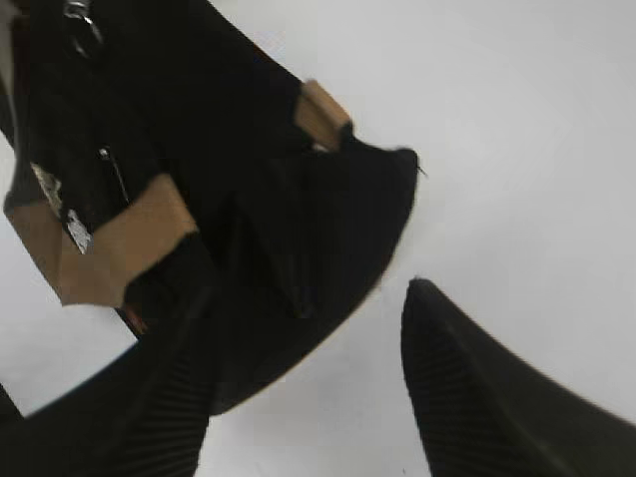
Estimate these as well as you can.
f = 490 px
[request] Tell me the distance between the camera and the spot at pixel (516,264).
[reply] approximately 39.1 centimeters
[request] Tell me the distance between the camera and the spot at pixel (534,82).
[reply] approximately 45.4 centimeters
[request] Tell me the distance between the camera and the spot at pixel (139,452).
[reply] approximately 6.7 centimeters
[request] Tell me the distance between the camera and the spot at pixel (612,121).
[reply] approximately 44.6 centimeters
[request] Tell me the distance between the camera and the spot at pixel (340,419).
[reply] approximately 34.3 centimeters
